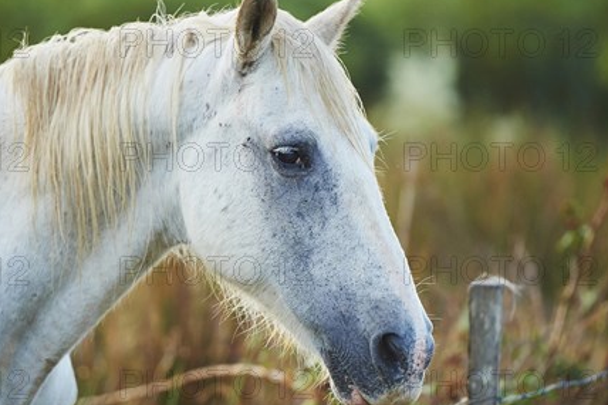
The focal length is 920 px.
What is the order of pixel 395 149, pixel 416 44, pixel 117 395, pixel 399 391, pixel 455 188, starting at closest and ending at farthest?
1. pixel 399 391
2. pixel 117 395
3. pixel 455 188
4. pixel 395 149
5. pixel 416 44

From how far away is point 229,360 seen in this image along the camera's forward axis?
467 centimetres

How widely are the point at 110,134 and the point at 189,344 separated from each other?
2.35 m

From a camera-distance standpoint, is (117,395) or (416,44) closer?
(117,395)

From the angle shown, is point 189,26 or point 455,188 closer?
point 189,26

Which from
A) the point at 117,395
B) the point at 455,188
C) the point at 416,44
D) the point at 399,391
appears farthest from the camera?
the point at 416,44

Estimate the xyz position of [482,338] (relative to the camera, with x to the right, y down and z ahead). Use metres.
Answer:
(0.60, 0.46, 3.11)

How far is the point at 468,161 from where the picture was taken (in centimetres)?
932

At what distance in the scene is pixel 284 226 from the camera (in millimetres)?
2454

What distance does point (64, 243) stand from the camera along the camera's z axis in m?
2.55

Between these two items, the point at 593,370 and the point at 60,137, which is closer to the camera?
the point at 60,137

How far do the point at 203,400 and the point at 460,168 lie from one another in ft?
18.2

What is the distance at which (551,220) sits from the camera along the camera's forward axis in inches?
322

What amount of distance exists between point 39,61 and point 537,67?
14.6 m

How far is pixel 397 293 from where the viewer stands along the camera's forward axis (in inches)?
92.1

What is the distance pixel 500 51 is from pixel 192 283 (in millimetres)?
11961

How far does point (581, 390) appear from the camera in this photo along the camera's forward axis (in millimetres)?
4079

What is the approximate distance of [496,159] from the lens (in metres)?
9.12

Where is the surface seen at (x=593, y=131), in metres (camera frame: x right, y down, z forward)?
(3.89, -0.96, 12.55)

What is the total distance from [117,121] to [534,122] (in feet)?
31.3

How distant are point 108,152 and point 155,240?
0.94 feet

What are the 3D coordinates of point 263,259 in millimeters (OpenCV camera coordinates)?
(-109, 153, 2472)

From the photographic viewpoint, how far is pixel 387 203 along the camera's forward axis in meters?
7.57
